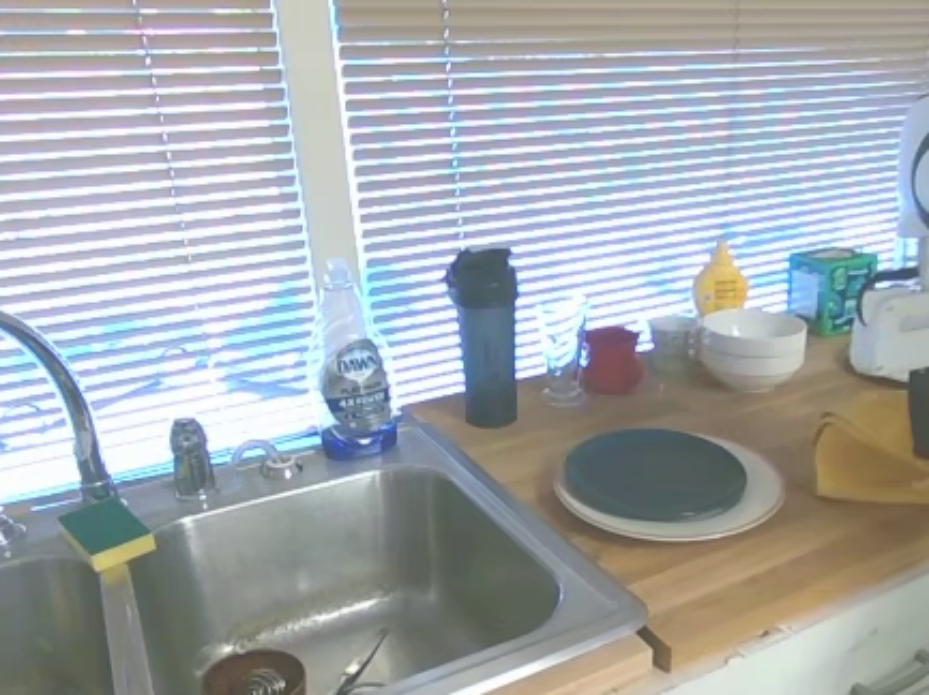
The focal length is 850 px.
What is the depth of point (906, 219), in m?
0.808
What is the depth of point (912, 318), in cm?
81.3
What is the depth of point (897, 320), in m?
0.806
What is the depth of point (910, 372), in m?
0.852
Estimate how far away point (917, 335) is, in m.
0.816
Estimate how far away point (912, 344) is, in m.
0.816
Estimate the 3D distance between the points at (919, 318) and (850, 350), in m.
0.070
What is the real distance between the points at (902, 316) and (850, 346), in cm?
5.3
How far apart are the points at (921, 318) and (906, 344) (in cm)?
3.0
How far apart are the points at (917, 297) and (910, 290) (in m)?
0.009
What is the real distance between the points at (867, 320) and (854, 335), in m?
0.021
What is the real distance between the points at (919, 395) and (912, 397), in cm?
1.0
